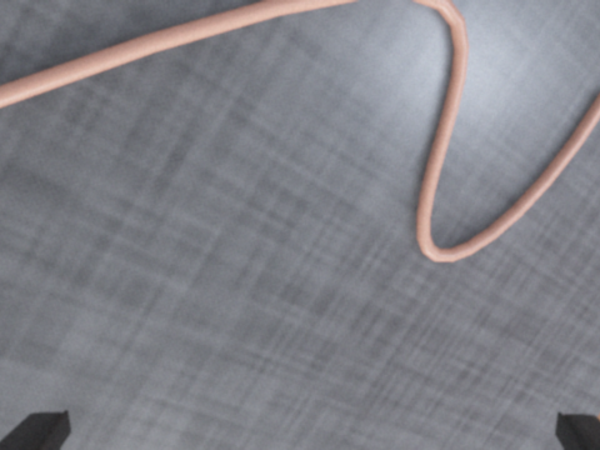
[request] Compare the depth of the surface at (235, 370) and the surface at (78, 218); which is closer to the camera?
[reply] Between the surface at (235, 370) and the surface at (78, 218), the one more in the foreground is the surface at (78, 218).
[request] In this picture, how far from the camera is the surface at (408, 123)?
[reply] The surface at (408, 123) appears at a camera distance of 217 mm.
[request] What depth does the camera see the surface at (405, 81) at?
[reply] Looking through the camera, the surface at (405, 81) is about 211 mm away.
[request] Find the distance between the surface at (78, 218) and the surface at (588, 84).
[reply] distance from the surface at (78, 218) to the surface at (588, 84) is roughly 207 mm
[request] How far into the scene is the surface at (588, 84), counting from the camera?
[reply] The surface at (588, 84) sits 237 mm from the camera.
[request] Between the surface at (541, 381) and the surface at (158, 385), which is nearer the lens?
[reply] Between the surface at (158, 385) and the surface at (541, 381), the one more in the foreground is the surface at (158, 385).
